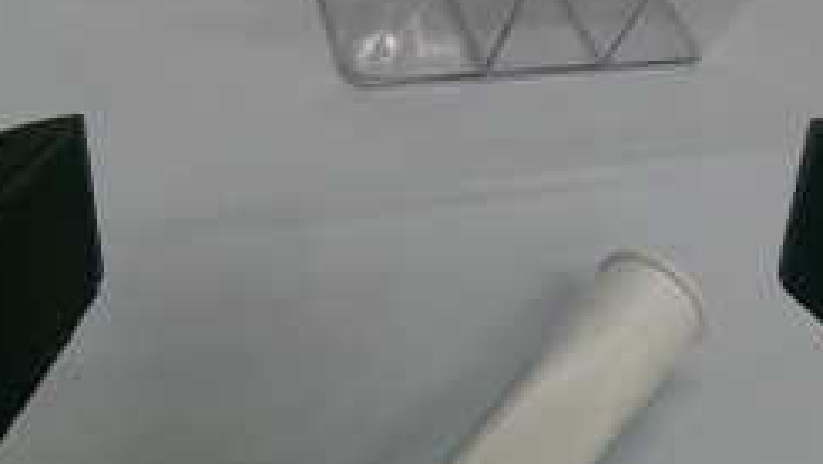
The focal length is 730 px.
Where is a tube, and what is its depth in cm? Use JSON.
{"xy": [562, 408], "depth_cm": 14.8}
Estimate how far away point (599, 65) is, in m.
0.236
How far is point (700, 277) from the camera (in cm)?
19.3
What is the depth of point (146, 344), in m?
0.153
